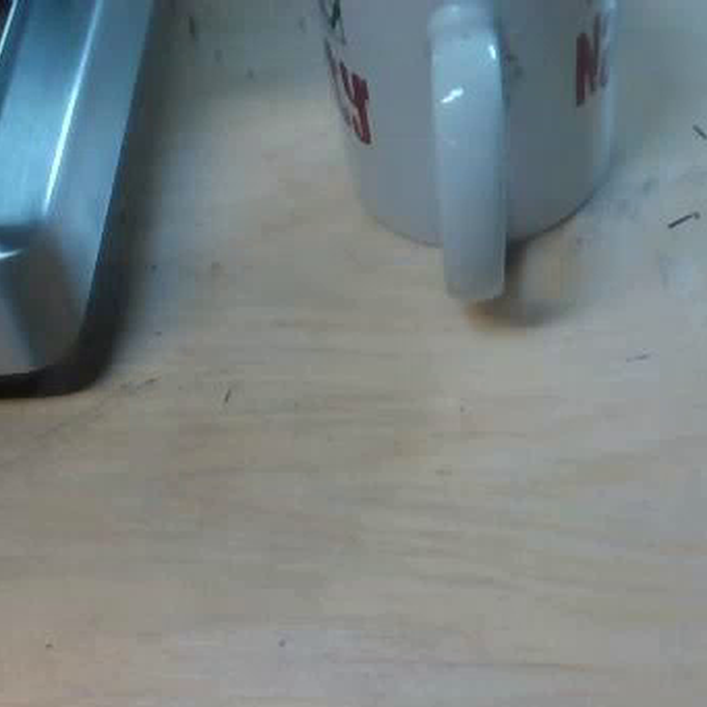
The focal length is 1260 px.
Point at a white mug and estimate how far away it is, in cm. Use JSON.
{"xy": [494, 104], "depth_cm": 29.7}
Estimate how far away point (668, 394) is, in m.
0.338
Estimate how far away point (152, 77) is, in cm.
43.9
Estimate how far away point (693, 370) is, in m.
0.341
